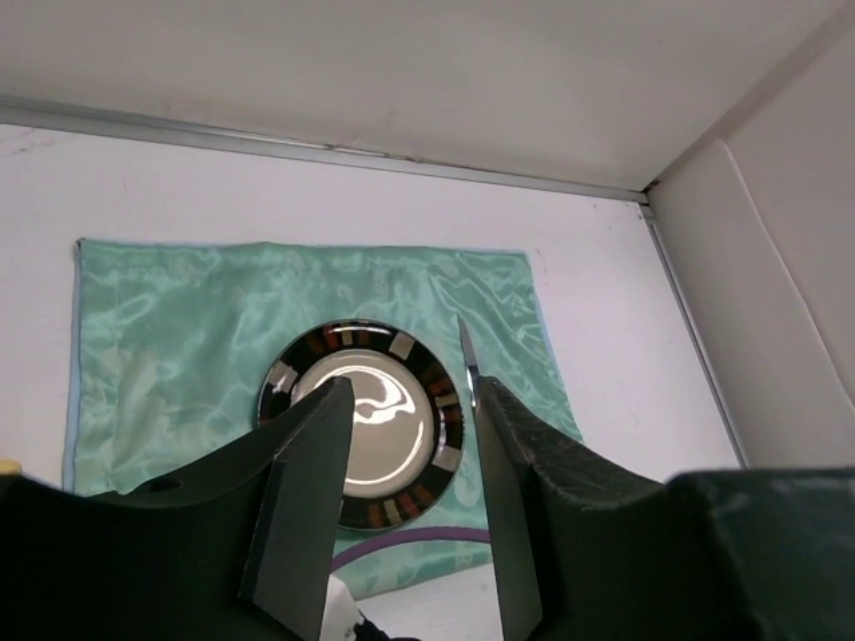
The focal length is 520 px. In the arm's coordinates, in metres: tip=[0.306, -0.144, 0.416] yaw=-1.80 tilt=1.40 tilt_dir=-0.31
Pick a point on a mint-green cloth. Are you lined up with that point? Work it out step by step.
Mint-green cloth: at (185, 326)
Where the gripper would land if lowered vertically: (249, 536)
Error right in the image ≈ -0.093 m
Error up in the image ≈ 0.193 m
Image right, in the arm's axes = (cos(yaw), sin(yaw)) = (cos(-1.80), sin(-1.80)) = (-0.227, -0.974)
Image up, in the arm's axes = (-sin(yaw), cos(yaw)) = (0.974, -0.227)
Move = error right · image right + error up · image up = -0.093 · (-0.227, -0.974) + 0.193 · (0.974, -0.227) = (0.209, 0.047) m
New position = tip + move = (0.306, -0.144) + (0.209, 0.047) = (0.515, -0.097) m
Length of the move = √(0.209² + 0.047²) = 0.214 m
Lined up (within 0.02 m)? 0.214 ≥ 0.02, so no
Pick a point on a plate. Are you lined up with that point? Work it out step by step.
Plate: at (408, 414)
Where the gripper would land if lowered vertically: (249, 536)
Error right in the image ≈ 0.149 m
Error up in the image ≈ 0.132 m
Image right, in the arm's axes = (cos(yaw), sin(yaw)) = (cos(-1.80), sin(-1.80)) = (-0.227, -0.974)
Image up, in the arm's axes = (-sin(yaw), cos(yaw)) = (0.974, -0.227)
Move = error right · image right + error up · image up = 0.149 · (-0.227, -0.974) + 0.132 · (0.974, -0.227) = (0.095, -0.175) m
New position = tip + move = (0.306, -0.144) + (0.095, -0.175) = (0.401, -0.319) m
Length of the move = √(0.095² + (-0.175)²) = 0.199 m
Lined up (within 0.02 m)? 0.199 ≥ 0.02, so no
